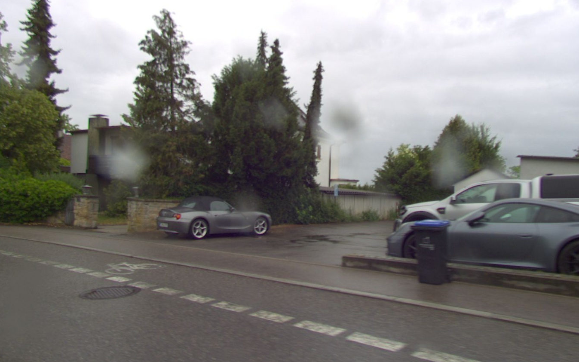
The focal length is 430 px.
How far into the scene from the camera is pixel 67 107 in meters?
29.0

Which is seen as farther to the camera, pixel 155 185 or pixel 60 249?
pixel 155 185

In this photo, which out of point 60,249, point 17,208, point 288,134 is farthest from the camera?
point 17,208

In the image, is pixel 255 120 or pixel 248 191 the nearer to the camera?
pixel 255 120

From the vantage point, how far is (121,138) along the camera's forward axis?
2813 centimetres

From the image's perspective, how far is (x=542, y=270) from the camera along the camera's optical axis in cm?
631

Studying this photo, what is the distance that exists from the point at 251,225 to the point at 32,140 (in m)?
13.9

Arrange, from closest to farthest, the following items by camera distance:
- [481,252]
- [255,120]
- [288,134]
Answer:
[481,252] → [255,120] → [288,134]

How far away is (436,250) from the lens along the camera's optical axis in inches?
250

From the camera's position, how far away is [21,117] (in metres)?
20.5

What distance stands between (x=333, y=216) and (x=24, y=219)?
44.5 ft

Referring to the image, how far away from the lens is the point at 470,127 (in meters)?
36.5

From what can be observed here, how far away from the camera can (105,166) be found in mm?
27134

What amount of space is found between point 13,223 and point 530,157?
20.3 metres

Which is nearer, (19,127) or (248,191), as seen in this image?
(248,191)

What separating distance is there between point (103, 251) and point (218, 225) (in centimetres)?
374

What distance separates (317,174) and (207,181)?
18.5 ft

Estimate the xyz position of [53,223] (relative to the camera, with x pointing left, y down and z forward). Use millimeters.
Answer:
(10420, 1835, 18930)

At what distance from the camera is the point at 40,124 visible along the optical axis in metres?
21.3

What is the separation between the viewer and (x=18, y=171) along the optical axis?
19240 millimetres

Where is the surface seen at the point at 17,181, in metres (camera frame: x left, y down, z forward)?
(11.80, 0.02, 18.64)

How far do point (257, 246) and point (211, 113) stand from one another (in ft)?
21.1

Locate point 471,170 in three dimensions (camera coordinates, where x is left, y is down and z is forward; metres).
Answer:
(-11.57, -0.68, 27.26)
